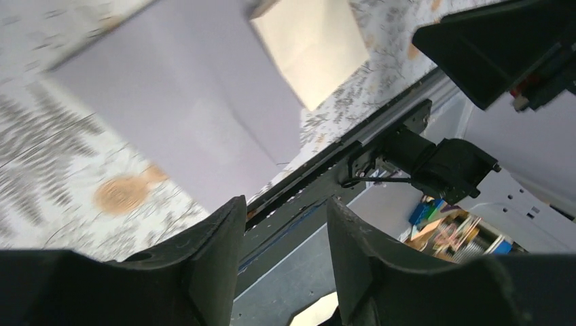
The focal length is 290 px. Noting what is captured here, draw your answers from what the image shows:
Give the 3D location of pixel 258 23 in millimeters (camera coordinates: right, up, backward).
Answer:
(-26, 120, -244)

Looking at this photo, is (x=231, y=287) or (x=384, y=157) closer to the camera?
(x=231, y=287)

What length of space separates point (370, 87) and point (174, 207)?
285 millimetres

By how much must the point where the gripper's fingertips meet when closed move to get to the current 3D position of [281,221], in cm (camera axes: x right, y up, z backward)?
(-0.9, -6.2, -27.5)

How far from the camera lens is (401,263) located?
2.67 inches

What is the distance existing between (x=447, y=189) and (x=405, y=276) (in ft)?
1.335

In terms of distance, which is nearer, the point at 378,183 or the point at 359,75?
the point at 359,75

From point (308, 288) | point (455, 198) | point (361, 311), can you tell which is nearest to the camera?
point (361, 311)

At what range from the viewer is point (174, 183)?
0.902 feet

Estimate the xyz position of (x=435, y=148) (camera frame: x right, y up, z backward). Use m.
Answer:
(0.220, 0.027, -0.439)

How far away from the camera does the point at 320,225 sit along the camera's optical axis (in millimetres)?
501

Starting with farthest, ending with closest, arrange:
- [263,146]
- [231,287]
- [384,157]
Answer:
[384,157] → [263,146] → [231,287]

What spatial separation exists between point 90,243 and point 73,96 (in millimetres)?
133

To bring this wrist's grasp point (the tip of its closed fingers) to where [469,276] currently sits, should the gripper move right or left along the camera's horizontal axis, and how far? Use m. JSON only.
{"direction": "right", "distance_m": 0.025}

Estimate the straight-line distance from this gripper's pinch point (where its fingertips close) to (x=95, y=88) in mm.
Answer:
154

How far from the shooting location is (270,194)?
0.377 m

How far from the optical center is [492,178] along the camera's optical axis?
1.265 ft

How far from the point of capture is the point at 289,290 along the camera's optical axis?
0.565 m

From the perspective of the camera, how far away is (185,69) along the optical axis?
0.743 feet

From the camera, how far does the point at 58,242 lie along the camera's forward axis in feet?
0.767

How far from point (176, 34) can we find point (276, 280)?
1.389 ft

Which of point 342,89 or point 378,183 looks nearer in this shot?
point 342,89

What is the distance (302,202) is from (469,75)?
27.6 cm

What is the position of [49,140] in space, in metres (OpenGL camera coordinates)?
(-0.161, 0.017, -0.194)

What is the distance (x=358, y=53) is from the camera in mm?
341

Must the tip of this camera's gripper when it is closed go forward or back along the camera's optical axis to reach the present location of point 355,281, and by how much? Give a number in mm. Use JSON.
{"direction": "back", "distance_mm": 64}

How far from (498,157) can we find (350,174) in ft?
1.540
